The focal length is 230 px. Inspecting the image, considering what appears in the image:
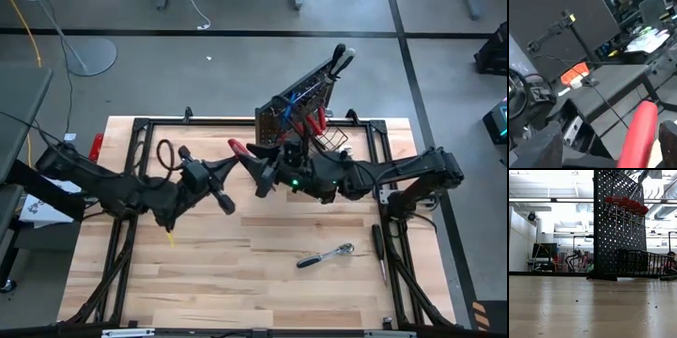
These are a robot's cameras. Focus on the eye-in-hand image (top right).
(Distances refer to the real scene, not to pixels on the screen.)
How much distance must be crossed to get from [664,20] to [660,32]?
48.4 centimetres

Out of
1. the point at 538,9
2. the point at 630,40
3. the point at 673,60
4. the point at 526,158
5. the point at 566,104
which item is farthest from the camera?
the point at 673,60

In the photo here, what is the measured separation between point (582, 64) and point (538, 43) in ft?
1.237

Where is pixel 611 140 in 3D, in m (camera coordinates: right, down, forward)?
(0.209, 0.650, 2.578)

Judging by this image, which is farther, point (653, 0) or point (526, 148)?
point (653, 0)

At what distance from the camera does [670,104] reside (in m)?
2.438

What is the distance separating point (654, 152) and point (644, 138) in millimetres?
708

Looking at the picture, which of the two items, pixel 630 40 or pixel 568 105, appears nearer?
pixel 568 105

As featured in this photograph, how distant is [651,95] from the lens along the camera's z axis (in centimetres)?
258.5

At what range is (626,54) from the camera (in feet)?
7.809

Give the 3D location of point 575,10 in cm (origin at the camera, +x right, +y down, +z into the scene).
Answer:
(-24.2, -101.7, 317.1)

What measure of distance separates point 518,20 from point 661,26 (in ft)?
5.684

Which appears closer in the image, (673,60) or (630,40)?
(630,40)

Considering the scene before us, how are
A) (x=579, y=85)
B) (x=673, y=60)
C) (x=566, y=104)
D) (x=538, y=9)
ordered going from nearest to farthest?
(x=566, y=104)
(x=579, y=85)
(x=538, y=9)
(x=673, y=60)

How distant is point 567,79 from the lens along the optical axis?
1404 millimetres

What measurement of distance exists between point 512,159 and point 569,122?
17.2 centimetres

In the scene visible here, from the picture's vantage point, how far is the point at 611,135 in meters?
2.684

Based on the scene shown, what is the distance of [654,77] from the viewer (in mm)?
3355

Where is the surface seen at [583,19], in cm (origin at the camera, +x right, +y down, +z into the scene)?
(-12.8, -90.7, 322.8)

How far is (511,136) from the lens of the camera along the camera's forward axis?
194 mm

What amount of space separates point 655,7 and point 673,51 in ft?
2.444

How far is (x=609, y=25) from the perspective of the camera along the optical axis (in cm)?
339.9

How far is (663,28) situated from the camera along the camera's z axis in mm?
2269
